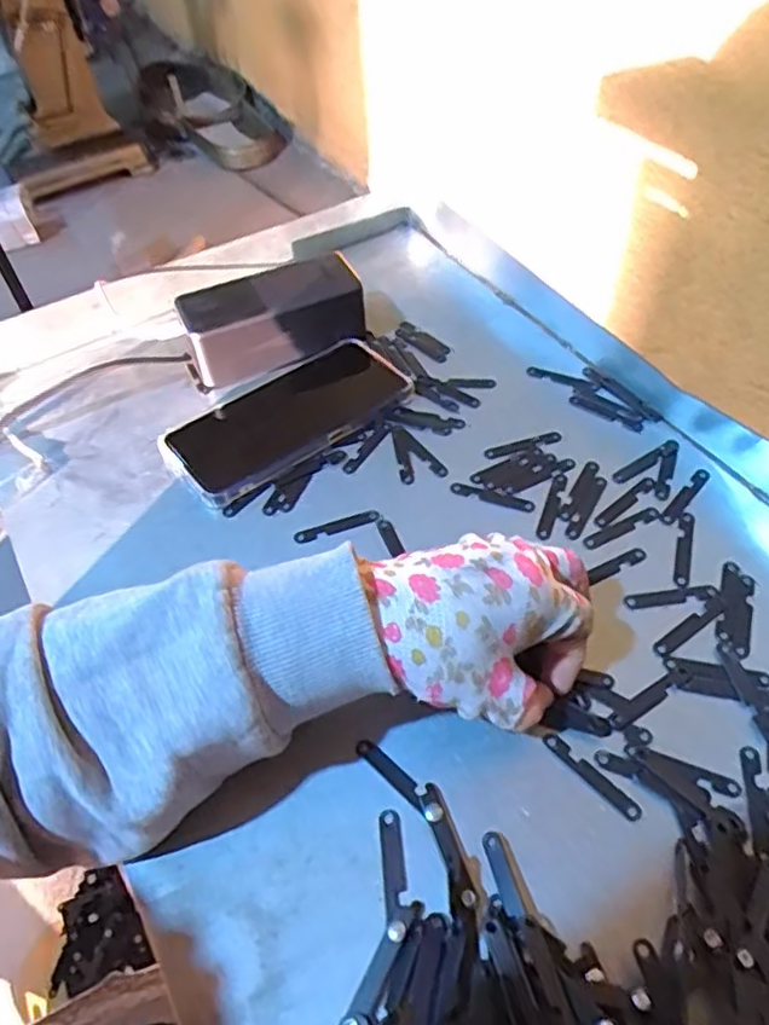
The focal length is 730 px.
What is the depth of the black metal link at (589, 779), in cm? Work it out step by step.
Endpoints: (545, 736), (640, 819)
Real span ~ 5.9 cm
Apparent span = sqrt((640 - 545)**2 + (819 - 736)**2) = 126 px
Distance = focal length * real span / apparent span = 730 * 5.9 / 126 = 34.2 cm
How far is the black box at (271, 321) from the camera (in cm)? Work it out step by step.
Endpoints: (190, 343), (362, 286)
Real span ~ 13.5 cm
Apparent span = sqrt((362 - 190)**2 + (343 - 286)**2) = 181 px
Distance = focal length * real span / apparent span = 730 * 13.5 / 181 = 54.4 cm
